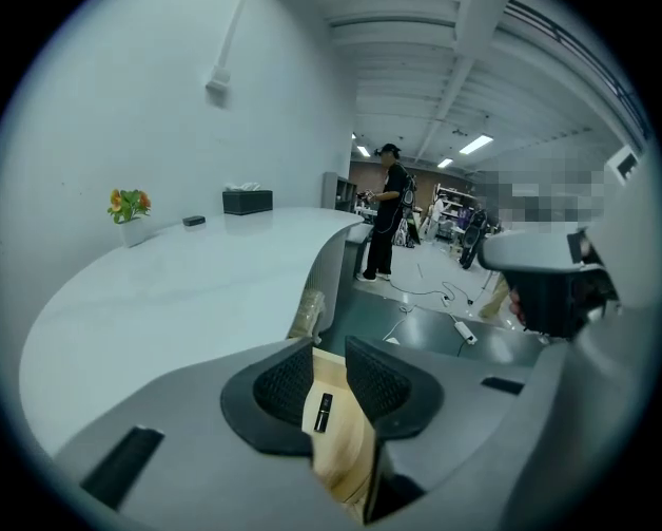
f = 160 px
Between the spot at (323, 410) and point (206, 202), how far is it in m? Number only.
0.76
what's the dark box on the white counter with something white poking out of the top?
it's a tissue box.
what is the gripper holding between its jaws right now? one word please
nothing
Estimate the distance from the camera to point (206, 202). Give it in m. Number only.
0.51
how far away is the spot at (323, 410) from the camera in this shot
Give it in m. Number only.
0.24
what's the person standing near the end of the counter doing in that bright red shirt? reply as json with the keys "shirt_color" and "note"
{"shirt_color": "black", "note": "the shirt isn't red, it's black; the person is standing with their hands held in front of them"}
